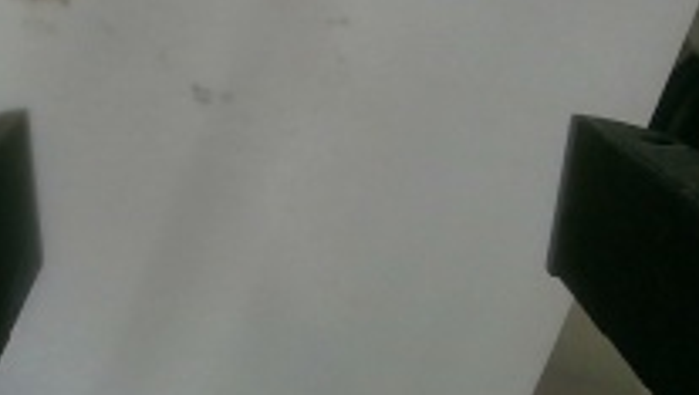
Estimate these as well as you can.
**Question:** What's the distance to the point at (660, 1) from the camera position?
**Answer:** About 28.3 cm from the camera.

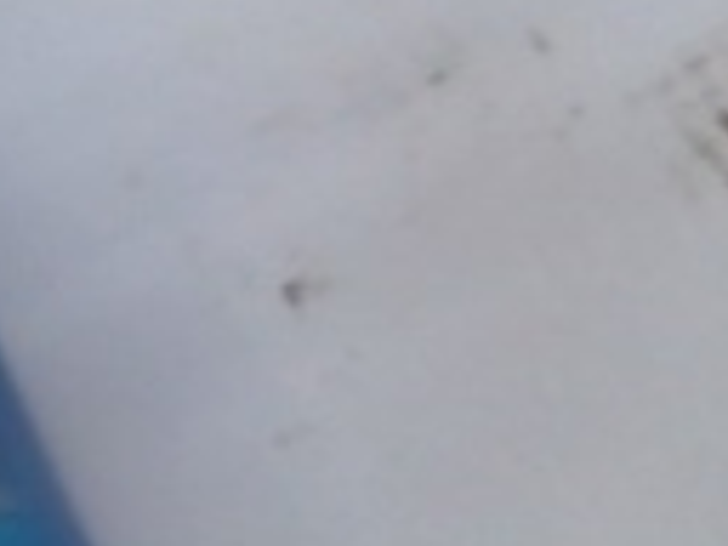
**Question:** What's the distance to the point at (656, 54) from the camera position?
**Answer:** About 37.0 cm from the camera.

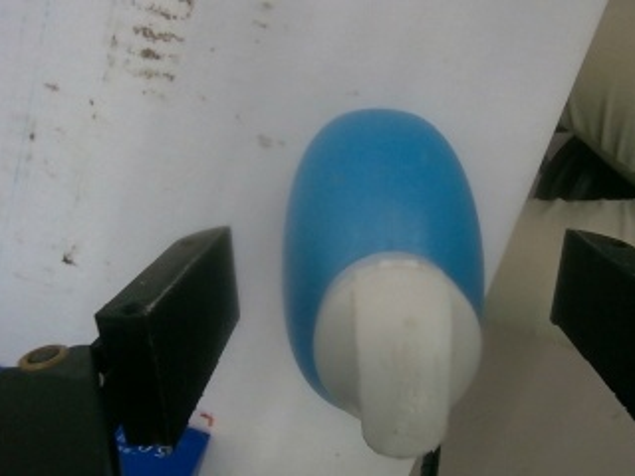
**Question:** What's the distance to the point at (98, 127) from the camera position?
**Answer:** About 26.4 cm from the camera.

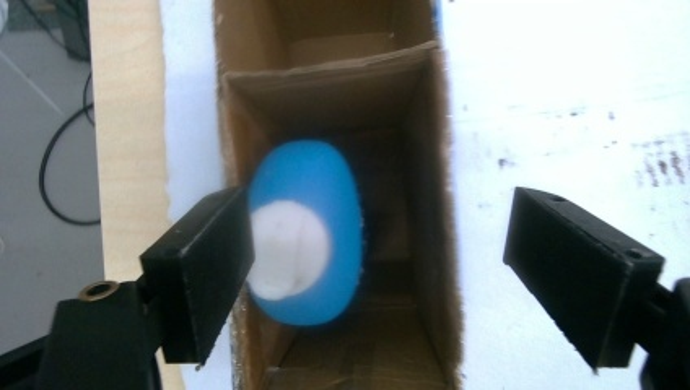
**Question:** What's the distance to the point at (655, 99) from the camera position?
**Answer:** About 30.2 cm from the camera.

